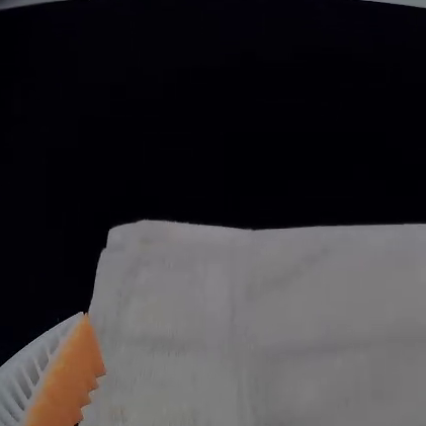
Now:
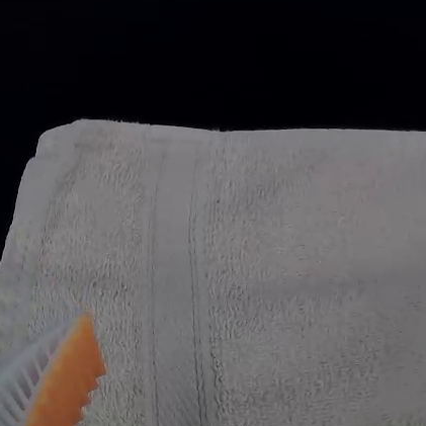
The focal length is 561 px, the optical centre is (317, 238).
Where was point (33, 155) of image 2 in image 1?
[105, 246]
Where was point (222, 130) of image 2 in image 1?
[254, 229]
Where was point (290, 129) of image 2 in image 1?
[309, 225]
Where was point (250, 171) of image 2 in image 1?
[278, 259]
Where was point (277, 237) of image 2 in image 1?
[300, 308]
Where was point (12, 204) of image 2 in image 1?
[90, 284]
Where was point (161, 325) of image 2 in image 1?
[214, 373]
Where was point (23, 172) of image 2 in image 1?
[99, 260]
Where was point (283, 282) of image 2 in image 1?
[305, 341]
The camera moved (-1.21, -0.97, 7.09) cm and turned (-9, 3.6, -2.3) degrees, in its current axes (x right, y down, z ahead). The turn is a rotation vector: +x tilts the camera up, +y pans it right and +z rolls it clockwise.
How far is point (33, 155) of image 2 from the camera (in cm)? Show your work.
In image 1: (105, 246)
Lens distortion: too large to triangulate
Depth by eye: about 21.9 cm
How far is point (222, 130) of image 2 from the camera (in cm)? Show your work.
In image 1: (254, 229)
Lens distortion: small
Corrected for the turn = (254, 229) rotated by (9, -3.6, 2.3) degrees = (219, 136)
Parallax in y = 136 - 130 = 6 px, too small to triangulate
Depth by eye: about 24.7 cm
